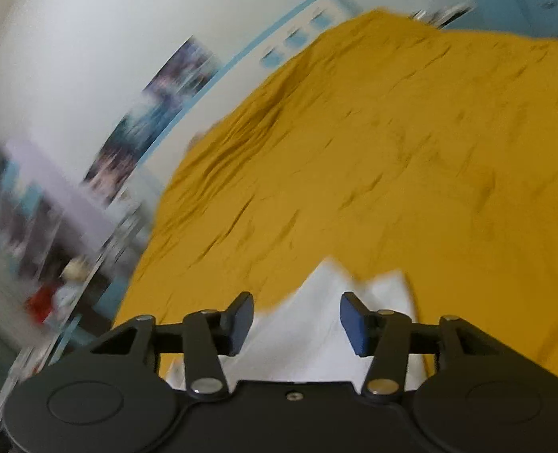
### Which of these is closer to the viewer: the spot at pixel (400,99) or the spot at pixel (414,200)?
The spot at pixel (414,200).

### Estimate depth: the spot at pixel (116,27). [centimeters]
123.8 centimetres.

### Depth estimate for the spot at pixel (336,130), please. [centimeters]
67.4 centimetres.

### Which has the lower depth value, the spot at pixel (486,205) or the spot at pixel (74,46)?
The spot at pixel (486,205).

